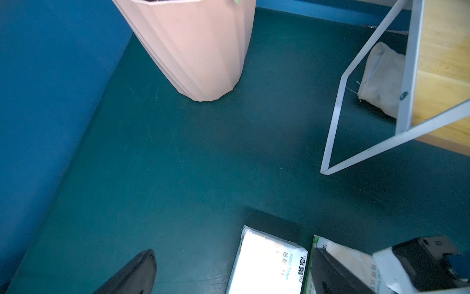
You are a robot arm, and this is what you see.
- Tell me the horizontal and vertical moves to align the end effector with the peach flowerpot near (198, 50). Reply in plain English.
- Needs 4 cm to the left and 10 cm up to point at the peach flowerpot near (198, 50).
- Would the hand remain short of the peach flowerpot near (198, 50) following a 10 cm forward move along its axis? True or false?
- true
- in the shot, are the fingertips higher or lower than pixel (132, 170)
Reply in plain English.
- In the shot, the fingertips appear lower than pixel (132, 170).
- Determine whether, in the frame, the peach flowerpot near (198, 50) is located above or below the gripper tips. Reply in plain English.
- The peach flowerpot near (198, 50) appears above the gripper tips in the frame.
